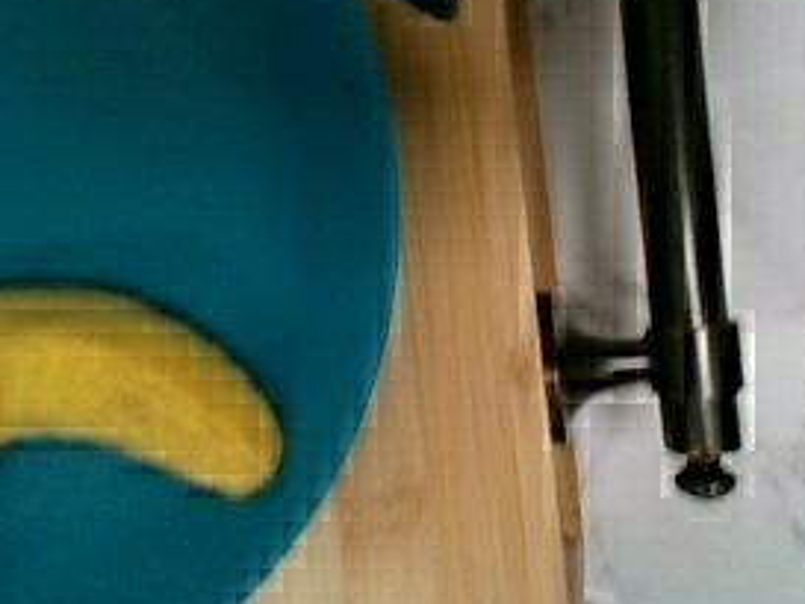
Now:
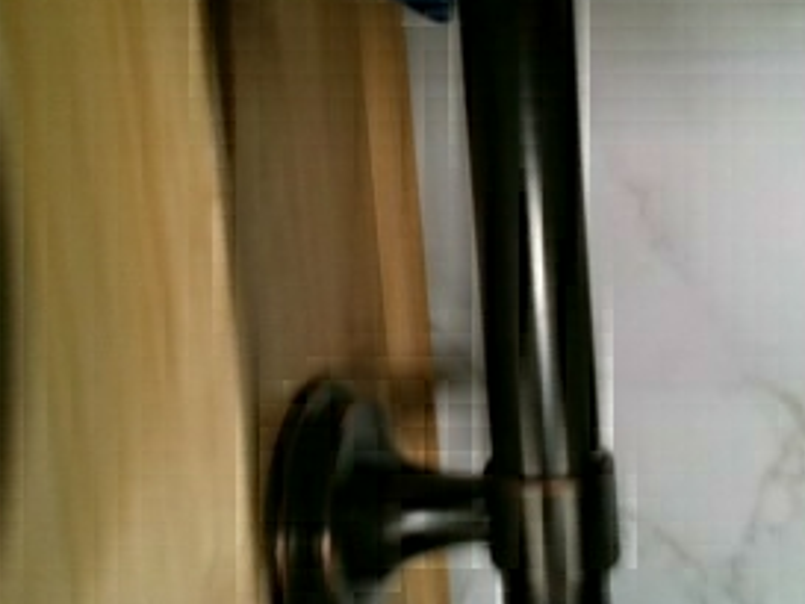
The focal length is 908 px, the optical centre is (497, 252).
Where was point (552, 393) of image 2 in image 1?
[693, 270]
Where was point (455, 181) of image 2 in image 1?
[576, 165]
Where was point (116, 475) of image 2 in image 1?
[451, 302]
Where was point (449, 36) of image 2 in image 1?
[571, 59]
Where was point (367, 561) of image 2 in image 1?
[577, 387]
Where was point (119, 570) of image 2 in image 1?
[451, 363]
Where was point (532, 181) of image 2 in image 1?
[679, 131]
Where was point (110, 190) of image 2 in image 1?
[451, 124]
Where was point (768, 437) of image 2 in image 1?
out of view
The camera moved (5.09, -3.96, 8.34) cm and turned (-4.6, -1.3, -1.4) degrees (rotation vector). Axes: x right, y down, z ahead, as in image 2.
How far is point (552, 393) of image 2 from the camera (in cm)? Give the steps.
In image 1: (693, 270)
Lens distortion: small
Corrected for the turn = (693, 270) rotated by (4.6, 1.3, 1.4) degrees = (715, 202)
Parallax in y = 202 - 393 = -191 px
Pixels from centre = 202 - 252 = -50 px
Depth = (focal length × move down - pixels from centre × move ahead) / parallax = (908 × (-3.96) - (-50) × 8.34) / (-191) = (-3595.68 - (-417)) / (-191) = -3178.68 / (-191) = 16.6 cm
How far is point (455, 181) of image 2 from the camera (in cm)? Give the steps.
In image 1: (576, 165)
Lens distortion: small
Corrected for the turn = (576, 165) rotated by (4.6, 1.3, 1.4) degrees = (601, 93)
Parallax in x = 601 - 455 = 146 px
Pixels from centre = 601 - 497 = 104 px
Depth = (focal length × move right - pixels from centre × move ahead) / parallax = (908 × 5.09 - 104 × 8.34) / 146 = (4621.72 - 867.36) / 146 = 3754.36 / 146 = 25.7 cm
